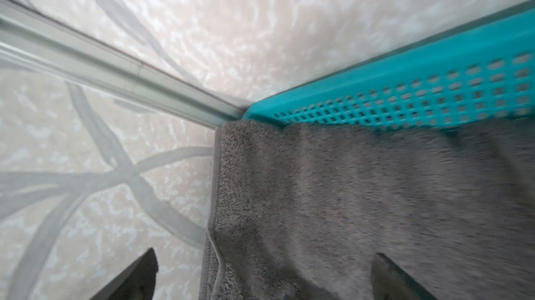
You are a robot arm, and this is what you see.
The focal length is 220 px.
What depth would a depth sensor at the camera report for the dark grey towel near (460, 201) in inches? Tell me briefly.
Around 6.5 in.
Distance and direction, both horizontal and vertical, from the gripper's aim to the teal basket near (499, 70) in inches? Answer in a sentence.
Adjust 6.0 in right and 2.5 in up.
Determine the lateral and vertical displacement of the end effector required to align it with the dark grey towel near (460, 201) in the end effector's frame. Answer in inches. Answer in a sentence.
It's 5.9 in right and 0.9 in down.
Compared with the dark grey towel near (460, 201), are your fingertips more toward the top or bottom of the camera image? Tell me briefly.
The fingertips are closer to the bottom edge than the dark grey towel near (460, 201).
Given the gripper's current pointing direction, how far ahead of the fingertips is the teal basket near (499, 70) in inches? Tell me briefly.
The teal basket near (499, 70): 3.2 in.
